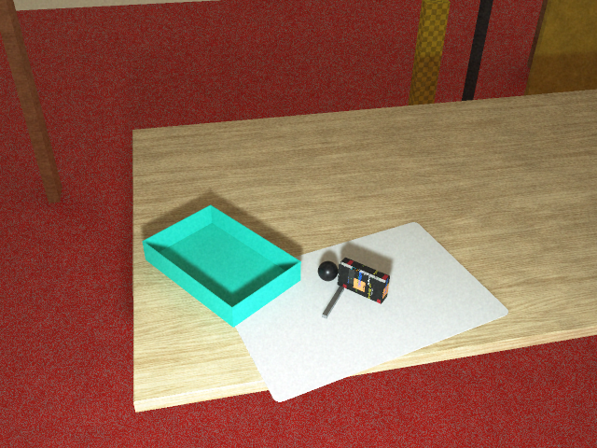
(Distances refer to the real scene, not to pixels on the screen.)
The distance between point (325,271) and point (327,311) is 9 centimetres.
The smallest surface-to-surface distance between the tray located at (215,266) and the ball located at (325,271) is 3 centimetres.
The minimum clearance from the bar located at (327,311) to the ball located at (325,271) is 2 centimetres.
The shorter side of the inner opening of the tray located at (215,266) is 17 centimetres.
